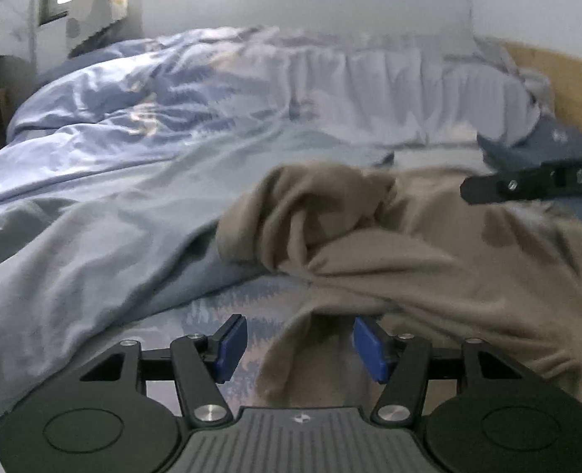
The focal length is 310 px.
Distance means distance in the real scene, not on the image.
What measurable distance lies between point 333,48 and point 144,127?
2.054ft

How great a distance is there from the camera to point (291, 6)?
1.020m

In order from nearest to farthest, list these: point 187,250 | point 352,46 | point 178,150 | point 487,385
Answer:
point 487,385
point 187,250
point 178,150
point 352,46

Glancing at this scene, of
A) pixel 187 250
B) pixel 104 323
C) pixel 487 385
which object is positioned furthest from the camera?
pixel 187 250

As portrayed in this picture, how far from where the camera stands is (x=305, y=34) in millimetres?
920

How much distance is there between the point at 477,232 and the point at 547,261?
85 mm

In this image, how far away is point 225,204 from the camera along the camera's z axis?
274 millimetres

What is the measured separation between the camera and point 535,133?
0.714 meters

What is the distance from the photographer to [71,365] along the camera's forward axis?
166mm

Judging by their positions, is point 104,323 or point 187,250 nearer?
point 104,323

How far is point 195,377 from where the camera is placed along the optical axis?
7.2 centimetres

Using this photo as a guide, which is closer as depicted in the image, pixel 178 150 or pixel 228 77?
pixel 178 150

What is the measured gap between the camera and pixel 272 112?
675 millimetres

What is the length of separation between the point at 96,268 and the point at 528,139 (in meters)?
1.085

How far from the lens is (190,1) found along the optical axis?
92.5 centimetres

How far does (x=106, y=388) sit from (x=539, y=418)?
10.2 cm

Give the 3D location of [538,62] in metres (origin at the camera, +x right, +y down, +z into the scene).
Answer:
(0.995, -0.722, 0.811)

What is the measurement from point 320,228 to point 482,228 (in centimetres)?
15.5

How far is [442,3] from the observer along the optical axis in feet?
3.506

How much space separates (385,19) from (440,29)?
0.310m

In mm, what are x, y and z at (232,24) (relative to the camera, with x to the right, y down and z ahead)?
(-239, -844, 1021)

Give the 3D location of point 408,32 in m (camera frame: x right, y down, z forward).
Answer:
(0.486, -0.868, 1.043)
